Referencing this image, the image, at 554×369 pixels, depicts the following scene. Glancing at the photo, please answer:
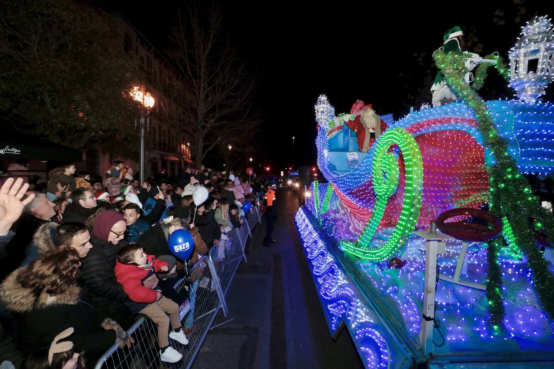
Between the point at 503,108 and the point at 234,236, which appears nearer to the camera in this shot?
the point at 503,108

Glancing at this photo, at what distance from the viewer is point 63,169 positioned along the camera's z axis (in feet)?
22.2

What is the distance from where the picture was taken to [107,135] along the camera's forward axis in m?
13.9

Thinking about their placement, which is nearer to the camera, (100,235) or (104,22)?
(100,235)

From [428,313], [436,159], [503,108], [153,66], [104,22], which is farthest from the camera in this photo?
[153,66]

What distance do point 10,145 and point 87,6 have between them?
633 cm

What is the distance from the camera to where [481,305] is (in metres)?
3.34

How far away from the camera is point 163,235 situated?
399cm

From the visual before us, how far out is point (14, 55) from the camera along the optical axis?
9.91 metres

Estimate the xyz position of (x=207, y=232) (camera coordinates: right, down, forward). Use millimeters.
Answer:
(-1276, 887, 5452)

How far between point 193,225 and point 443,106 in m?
4.00

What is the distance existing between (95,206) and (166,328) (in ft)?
7.21

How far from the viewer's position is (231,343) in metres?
4.12

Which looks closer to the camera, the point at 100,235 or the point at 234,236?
the point at 100,235

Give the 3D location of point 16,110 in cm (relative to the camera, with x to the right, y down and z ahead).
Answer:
(-977, -277, 1112)

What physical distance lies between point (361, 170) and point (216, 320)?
3.27 m

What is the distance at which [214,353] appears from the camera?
392 centimetres

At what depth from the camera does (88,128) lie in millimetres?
12656

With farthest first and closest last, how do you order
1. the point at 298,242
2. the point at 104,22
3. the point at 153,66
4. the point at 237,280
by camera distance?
1. the point at 153,66
2. the point at 104,22
3. the point at 298,242
4. the point at 237,280

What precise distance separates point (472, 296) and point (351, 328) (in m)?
1.53

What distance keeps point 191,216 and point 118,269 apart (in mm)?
2539

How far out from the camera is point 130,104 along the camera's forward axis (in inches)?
511

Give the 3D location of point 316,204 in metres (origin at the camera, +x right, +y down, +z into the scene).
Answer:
(1.30, 0.66, 9.62)
